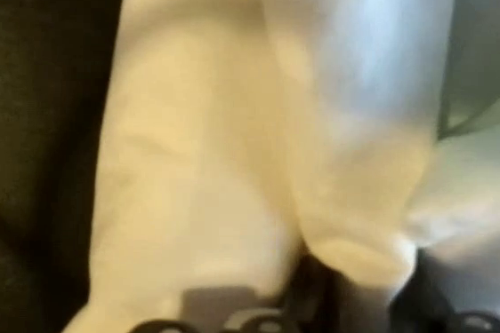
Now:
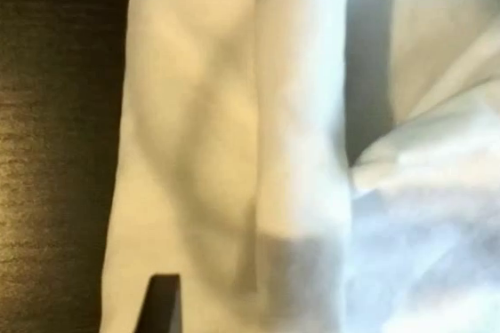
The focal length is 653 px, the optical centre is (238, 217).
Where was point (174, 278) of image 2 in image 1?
on the gripper
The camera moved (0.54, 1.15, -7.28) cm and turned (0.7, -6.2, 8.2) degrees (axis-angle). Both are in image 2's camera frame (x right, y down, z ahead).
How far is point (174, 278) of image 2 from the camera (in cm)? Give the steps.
Match in image 1: it moves with the camera, so can't triangulate
Depth by eye ≈ 15.2 cm
